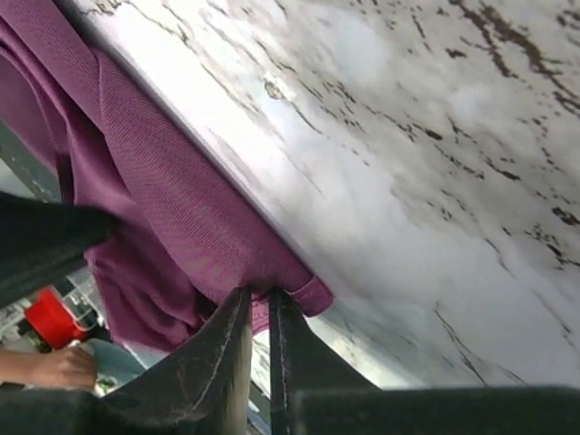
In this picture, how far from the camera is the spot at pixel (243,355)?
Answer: 0.132 metres
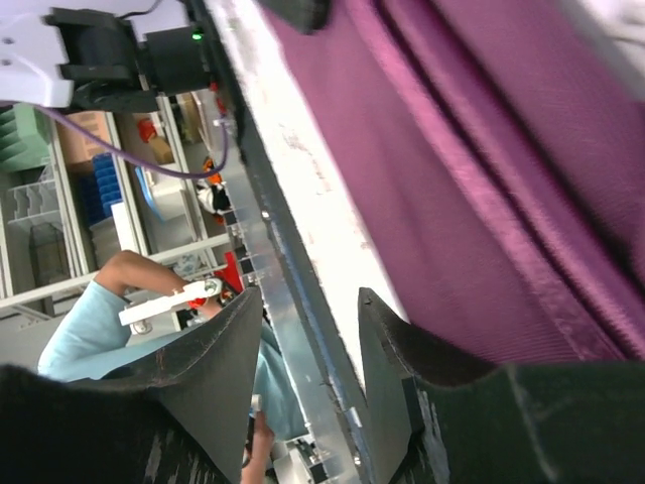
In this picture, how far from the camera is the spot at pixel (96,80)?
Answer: 0.353 metres
